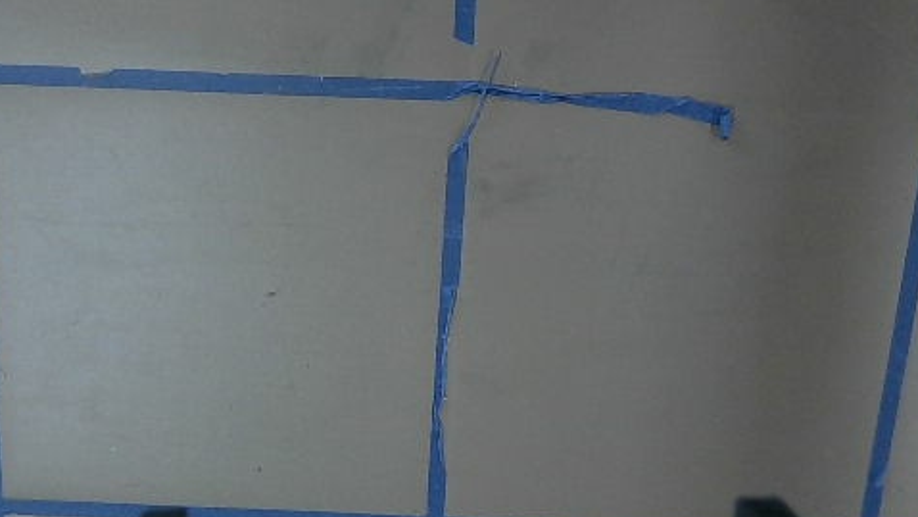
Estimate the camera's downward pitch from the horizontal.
74 deg
